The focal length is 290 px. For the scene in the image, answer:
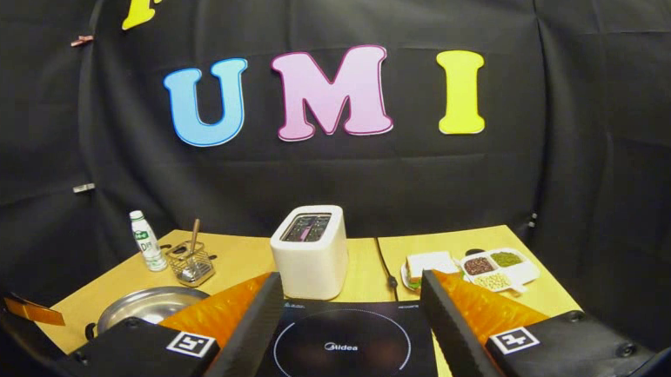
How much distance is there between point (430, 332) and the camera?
1.164 ft

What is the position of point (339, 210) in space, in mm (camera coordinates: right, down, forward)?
(10, 58, 641)

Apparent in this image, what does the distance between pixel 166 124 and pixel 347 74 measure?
0.658m

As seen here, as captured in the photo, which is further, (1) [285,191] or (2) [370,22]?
(1) [285,191]

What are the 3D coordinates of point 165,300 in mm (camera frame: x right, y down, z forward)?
(-331, 263, 430)

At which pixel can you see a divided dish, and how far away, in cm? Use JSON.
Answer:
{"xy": [497, 267], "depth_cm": 50.5}

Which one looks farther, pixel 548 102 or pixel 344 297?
pixel 548 102

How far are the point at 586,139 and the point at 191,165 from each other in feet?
4.300

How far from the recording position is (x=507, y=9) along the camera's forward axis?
617 millimetres

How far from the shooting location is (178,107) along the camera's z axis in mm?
807

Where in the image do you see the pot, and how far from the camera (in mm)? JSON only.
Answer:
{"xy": [144, 307], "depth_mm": 403}

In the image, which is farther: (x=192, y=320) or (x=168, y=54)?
(x=168, y=54)

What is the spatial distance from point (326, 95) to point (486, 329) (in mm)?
783

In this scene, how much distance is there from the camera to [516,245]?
23.08 inches

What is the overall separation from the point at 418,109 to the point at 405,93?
0.064m

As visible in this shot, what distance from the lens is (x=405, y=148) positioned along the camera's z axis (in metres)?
0.811

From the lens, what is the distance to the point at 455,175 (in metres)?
0.833

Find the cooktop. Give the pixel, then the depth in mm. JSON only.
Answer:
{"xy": [342, 363], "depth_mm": 318}

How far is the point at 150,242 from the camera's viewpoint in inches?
24.02

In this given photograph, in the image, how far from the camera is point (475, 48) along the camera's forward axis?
0.684 meters
